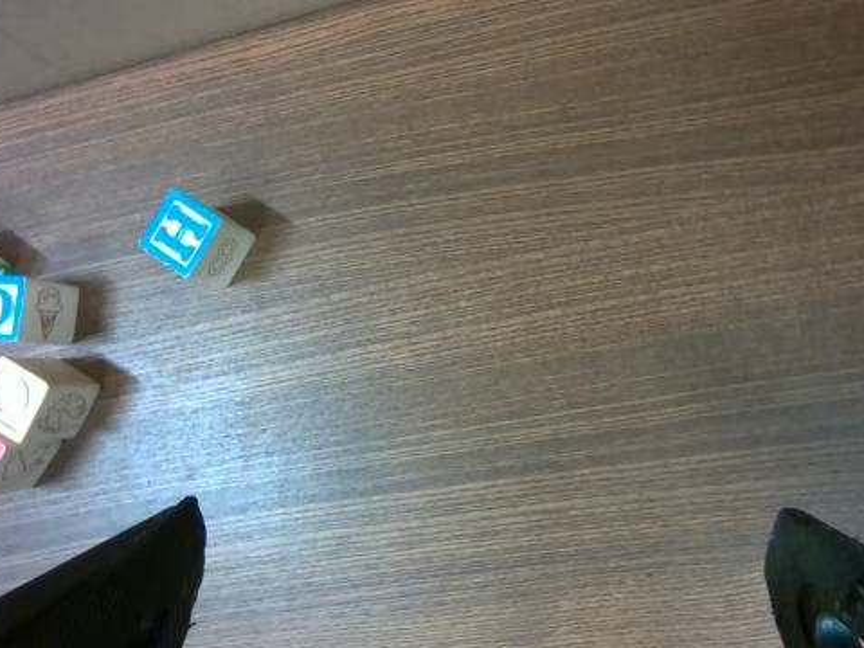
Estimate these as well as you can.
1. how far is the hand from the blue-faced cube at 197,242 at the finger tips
8.3 inches
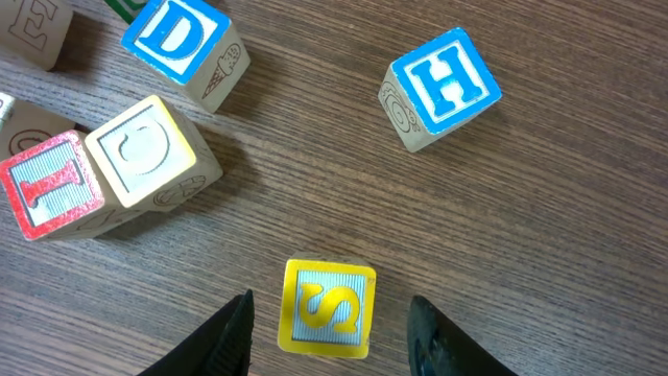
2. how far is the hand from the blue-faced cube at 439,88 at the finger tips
3.2 inches
